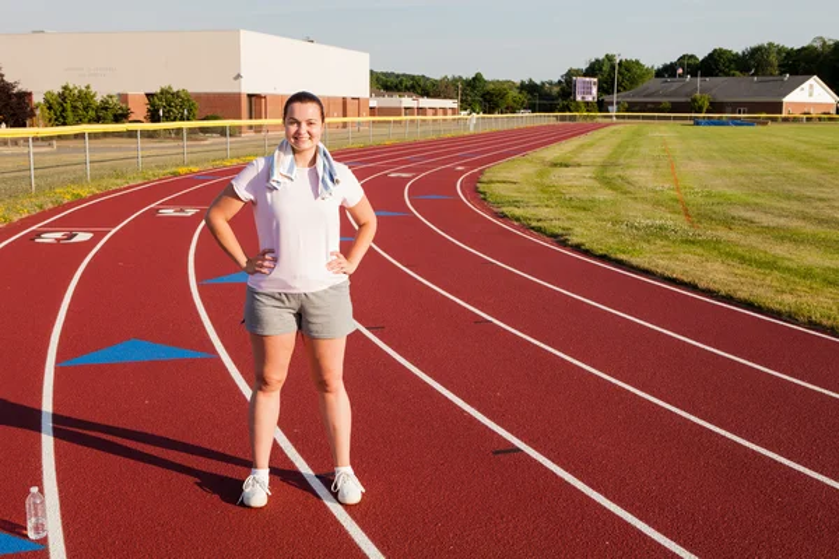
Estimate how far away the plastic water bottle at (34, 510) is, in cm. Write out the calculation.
Endpoints: (34, 486), (37, 540)
True size ≈ 26.7 cm
Size in pixels = √((37 − 34)² + (540 − 486)²) = 54 px
Focal length ≈ 840 px
Distance = focal length × true size / size in pixels = 840 × 26.7 / 54 = 415.3 cm
